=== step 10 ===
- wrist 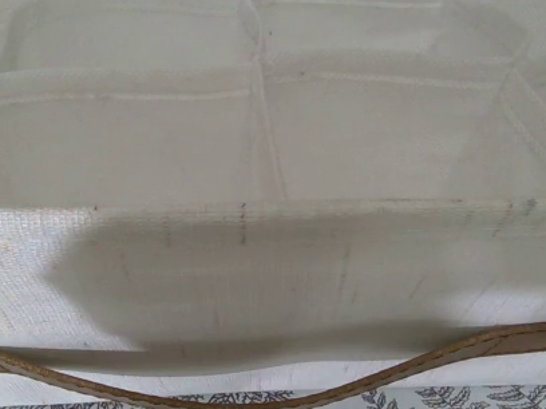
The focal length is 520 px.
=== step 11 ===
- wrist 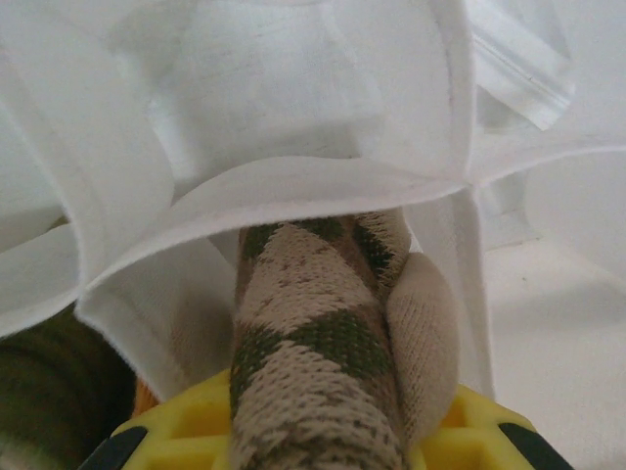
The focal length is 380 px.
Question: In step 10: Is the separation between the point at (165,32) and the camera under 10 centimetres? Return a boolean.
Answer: False

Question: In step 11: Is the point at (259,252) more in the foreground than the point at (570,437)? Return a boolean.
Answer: True

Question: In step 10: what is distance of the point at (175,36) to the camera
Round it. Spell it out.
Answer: Eighteen centimetres

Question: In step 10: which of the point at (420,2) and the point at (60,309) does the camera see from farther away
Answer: The point at (420,2)

